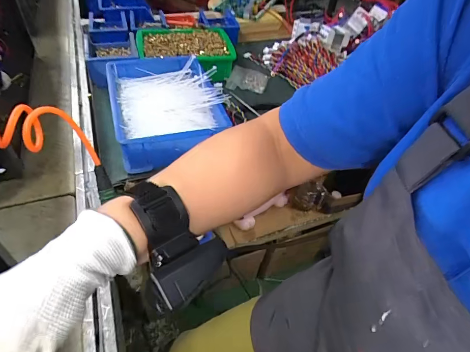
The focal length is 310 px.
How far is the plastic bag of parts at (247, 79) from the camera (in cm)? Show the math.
Edge pixels: (229, 76), (266, 87)
Actual size ~ 10.6 cm
Size in pixels = sqrt((266 - 229)**2 + (87 - 76)**2) = 39 px
Depth = focal length * actual size / size in pixels = 310 * 10.6 / 39 = 84.3 cm
